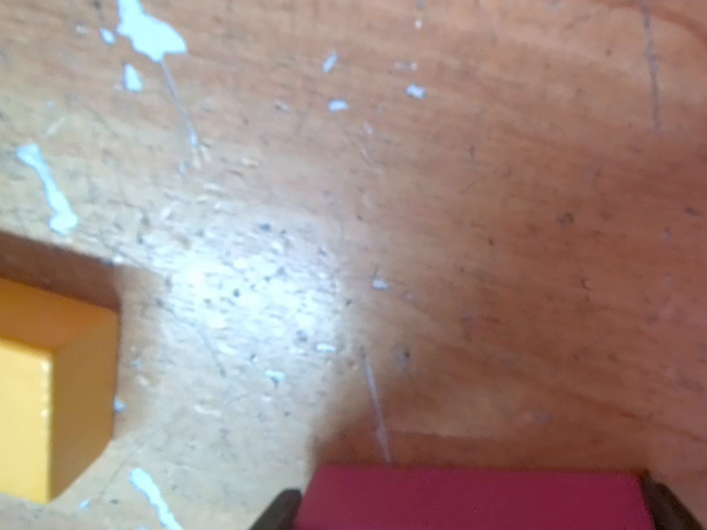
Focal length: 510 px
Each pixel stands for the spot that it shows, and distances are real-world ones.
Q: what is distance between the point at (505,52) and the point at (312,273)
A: 4.7 centimeters
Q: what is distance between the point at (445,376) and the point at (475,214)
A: 2.9 centimeters
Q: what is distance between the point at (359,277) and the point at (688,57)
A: 6.1 centimeters
